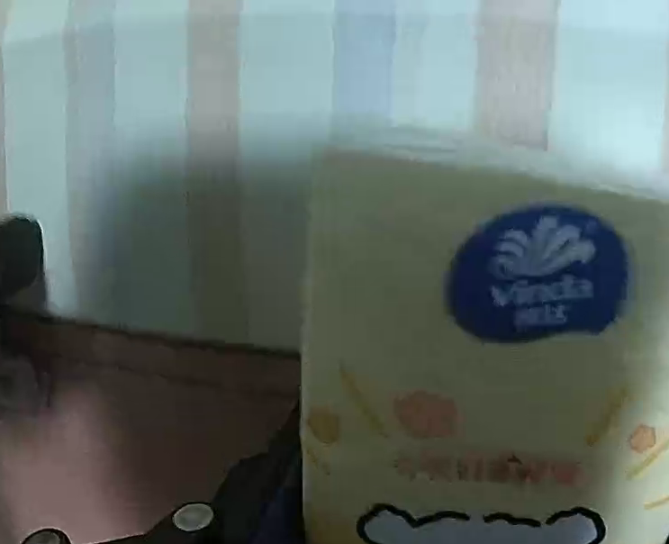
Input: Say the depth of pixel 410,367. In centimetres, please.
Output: 6.5
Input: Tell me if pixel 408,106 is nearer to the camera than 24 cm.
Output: yes
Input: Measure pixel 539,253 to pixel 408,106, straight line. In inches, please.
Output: 2.2
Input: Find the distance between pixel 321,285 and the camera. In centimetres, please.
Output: 6.6
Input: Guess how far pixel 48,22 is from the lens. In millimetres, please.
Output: 122
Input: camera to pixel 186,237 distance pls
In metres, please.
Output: 0.124
